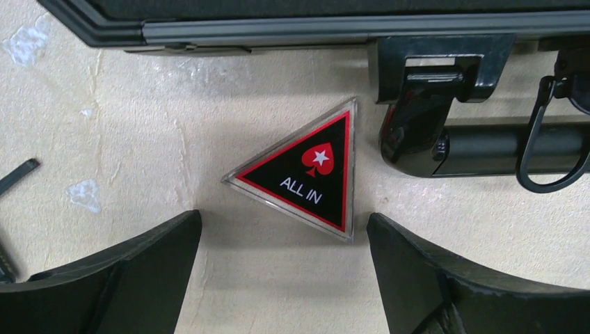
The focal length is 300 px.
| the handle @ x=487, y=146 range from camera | 116 millimetres |
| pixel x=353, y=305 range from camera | 169 millimetres |
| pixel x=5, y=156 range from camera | 142 millimetres |
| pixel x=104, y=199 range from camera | 149 millimetres |
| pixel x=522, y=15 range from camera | 75 millimetres |
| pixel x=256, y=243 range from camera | 157 millimetres |
